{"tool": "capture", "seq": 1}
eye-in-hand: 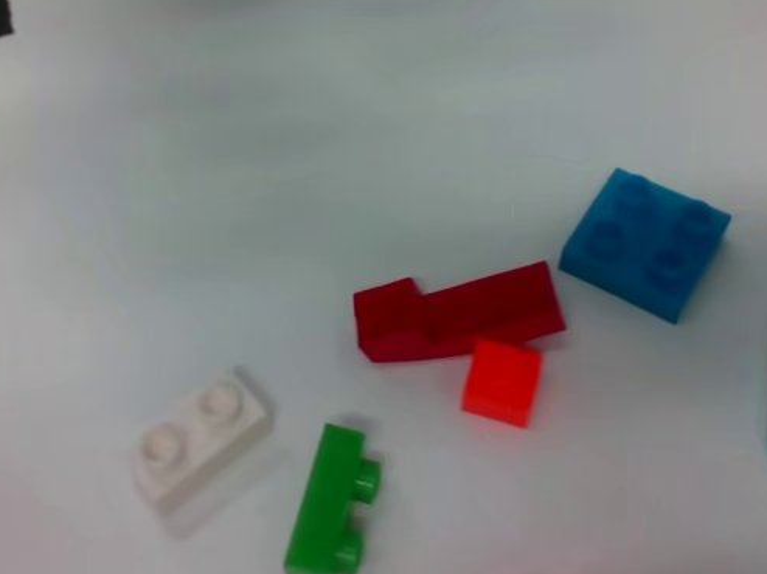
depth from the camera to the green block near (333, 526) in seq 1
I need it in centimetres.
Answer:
19.2
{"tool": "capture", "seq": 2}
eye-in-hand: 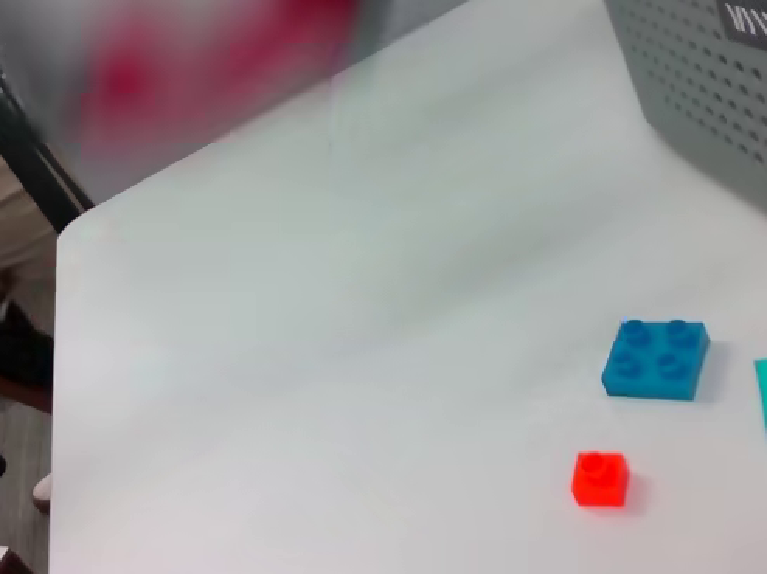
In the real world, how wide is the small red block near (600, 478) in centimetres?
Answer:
1.9
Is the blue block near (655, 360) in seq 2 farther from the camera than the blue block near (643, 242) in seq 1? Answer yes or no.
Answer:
Yes.
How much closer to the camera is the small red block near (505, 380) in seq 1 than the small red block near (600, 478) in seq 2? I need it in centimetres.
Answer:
10.1
